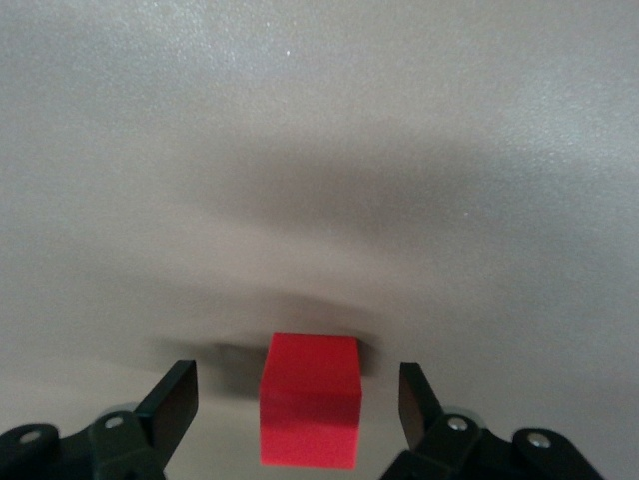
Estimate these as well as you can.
Question: Is the red cube less than 0.75 inches from where the fingers end? Answer yes or no.
Answer: No

